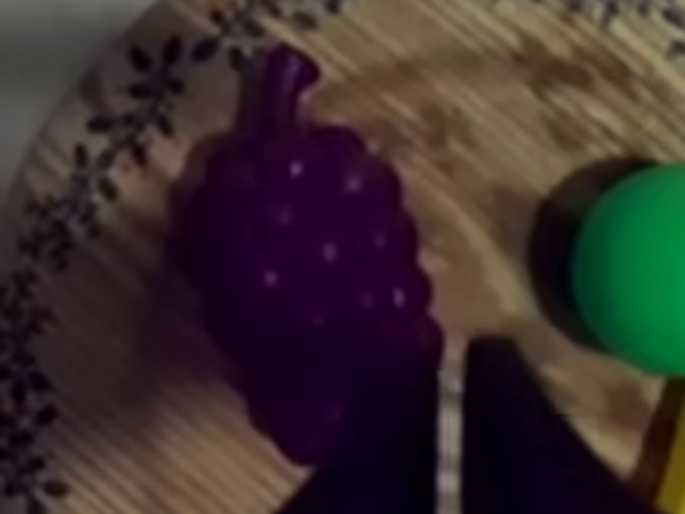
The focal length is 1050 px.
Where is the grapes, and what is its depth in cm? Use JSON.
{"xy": [307, 271], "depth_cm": 27.8}
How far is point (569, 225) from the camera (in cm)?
34.5
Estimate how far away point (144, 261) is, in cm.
31.5
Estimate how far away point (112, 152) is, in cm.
31.3
